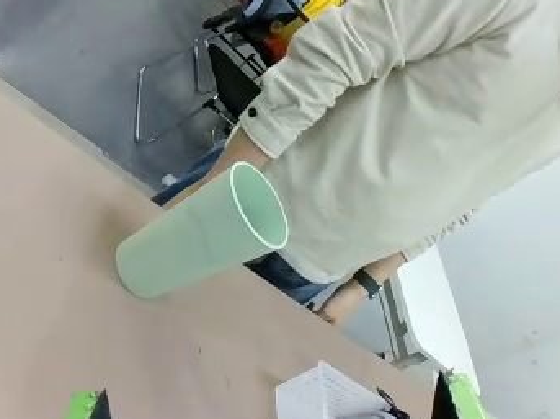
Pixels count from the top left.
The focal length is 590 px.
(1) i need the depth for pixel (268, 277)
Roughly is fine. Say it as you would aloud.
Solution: One hundred three centimetres
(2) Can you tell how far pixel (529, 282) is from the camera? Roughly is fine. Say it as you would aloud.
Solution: Three hundred forty-nine centimetres
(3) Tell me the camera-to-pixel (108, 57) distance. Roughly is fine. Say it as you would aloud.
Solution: Two hundred forty-six centimetres
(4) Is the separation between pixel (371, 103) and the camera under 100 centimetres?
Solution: Yes
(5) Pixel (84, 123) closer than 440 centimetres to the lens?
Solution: Yes
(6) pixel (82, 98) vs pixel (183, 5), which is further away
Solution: Pixel (183, 5)
